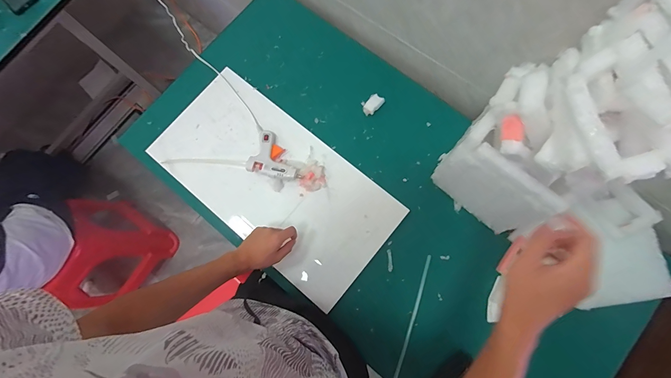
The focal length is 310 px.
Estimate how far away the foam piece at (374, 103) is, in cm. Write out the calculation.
Opposite edges: (383, 97), (365, 115)
Physical size ≈ 6.4 cm
Size in the image = sqrt((383 - 365)^2 + (115 - 97)^2) = 25 px
Depth = focal length * physical size / size in the image = 310 * 6.4 / 25 = 79.4 cm
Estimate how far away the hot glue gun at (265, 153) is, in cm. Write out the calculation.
Opposite edges: (245, 168), (296, 168)
Physical size ≈ 12.2 cm
Size in the image = 296 - 245 = 51 px
Depth = focal length * physical size / size in the image = 310 * 12.2 / 51 = 74.2 cm
